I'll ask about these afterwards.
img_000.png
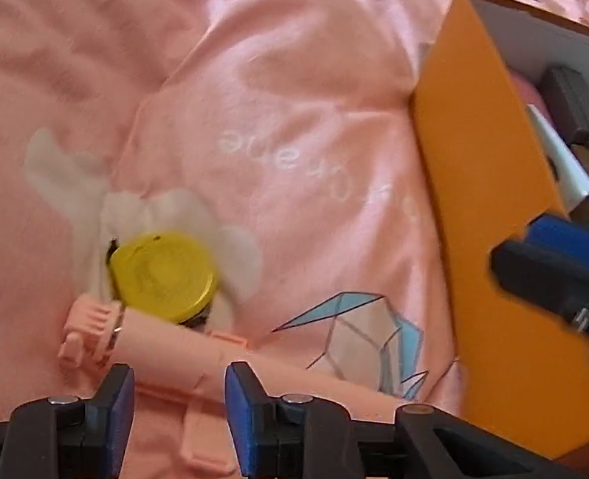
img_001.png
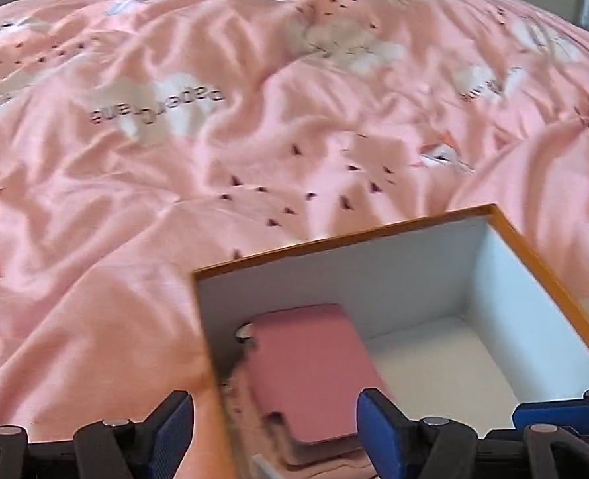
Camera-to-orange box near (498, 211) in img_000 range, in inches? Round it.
11in
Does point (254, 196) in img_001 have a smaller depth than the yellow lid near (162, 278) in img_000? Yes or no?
no
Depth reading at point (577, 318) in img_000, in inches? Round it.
6in
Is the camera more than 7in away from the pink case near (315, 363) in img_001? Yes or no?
yes
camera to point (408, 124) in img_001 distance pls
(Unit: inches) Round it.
23in
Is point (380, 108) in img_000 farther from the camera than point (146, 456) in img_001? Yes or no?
yes
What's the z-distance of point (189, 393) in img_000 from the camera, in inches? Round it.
9in
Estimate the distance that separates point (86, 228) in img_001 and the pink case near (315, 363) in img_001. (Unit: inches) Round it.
10in
